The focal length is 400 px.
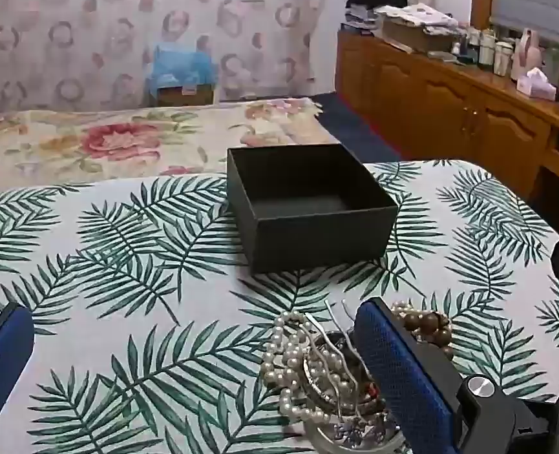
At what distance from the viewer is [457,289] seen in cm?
33.6

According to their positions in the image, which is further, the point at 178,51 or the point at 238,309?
the point at 178,51

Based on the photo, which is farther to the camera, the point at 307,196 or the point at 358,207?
the point at 307,196

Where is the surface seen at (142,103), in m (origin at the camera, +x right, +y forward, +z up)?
(-0.751, 2.047, 0.694)

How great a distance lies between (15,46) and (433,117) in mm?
2141

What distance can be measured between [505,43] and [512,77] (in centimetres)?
16.1

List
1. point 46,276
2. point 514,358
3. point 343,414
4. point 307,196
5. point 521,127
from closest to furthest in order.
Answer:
point 343,414
point 514,358
point 46,276
point 307,196
point 521,127

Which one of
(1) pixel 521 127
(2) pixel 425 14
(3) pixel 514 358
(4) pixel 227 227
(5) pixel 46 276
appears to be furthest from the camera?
(2) pixel 425 14

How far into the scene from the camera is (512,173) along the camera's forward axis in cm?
132.1

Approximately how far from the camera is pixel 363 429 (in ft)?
0.73

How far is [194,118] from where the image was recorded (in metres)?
1.37

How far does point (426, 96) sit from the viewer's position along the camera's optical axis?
1693 millimetres

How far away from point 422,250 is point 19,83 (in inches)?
85.75

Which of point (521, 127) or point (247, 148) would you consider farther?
point (521, 127)

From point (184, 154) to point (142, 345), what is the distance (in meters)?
0.97

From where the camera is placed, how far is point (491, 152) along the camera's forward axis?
1400 millimetres

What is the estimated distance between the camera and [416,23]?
1576 millimetres

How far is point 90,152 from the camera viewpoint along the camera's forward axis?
1099 millimetres

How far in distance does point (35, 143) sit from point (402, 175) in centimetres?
112.9

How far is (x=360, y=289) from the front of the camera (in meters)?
0.33

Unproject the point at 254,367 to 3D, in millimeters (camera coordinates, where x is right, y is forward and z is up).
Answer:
(-14, 257, -94)

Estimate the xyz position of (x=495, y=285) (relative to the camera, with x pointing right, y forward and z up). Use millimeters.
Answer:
(213, 343, -59)

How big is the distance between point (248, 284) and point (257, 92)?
6.874 ft
